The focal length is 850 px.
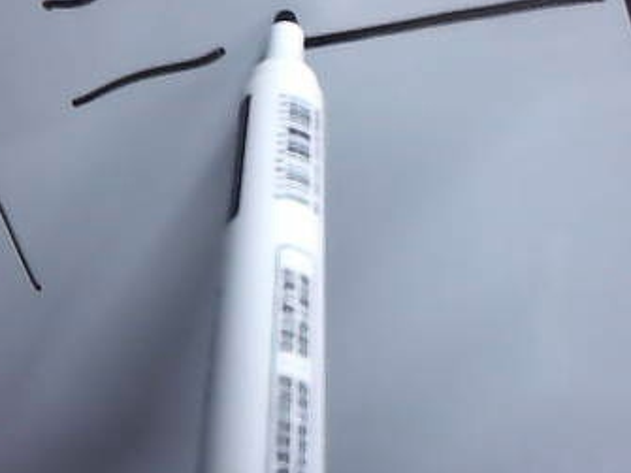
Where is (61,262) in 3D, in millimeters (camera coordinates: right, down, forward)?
(-65, 7, 222)

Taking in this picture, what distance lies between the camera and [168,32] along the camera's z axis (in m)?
0.18

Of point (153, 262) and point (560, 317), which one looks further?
point (153, 262)

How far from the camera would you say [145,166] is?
0.20 metres

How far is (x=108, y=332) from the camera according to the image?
23.1 centimetres

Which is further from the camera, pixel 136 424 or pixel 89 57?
pixel 136 424

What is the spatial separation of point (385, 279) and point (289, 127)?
7.8cm

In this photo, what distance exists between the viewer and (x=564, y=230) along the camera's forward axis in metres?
0.18

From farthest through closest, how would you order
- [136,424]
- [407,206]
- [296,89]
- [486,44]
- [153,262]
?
[136,424] → [153,262] → [407,206] → [486,44] → [296,89]

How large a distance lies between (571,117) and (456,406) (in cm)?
8.2

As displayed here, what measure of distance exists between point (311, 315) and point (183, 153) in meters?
0.09

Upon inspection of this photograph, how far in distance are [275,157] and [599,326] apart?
10.1cm

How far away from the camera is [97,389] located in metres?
0.24

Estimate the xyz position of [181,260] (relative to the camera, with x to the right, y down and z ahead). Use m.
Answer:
(-0.033, 0.006, 0.211)

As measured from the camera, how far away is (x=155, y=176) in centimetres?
19.9

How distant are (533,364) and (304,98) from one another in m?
0.10

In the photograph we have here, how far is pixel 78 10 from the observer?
0.18m

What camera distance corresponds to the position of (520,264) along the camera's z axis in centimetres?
18.6

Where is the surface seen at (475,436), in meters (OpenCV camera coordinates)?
(0.040, 0.050, 0.216)

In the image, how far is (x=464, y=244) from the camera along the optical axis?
0.19 metres

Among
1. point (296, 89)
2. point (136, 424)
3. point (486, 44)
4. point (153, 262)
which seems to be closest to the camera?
point (296, 89)

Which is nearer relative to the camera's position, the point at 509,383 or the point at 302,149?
the point at 302,149
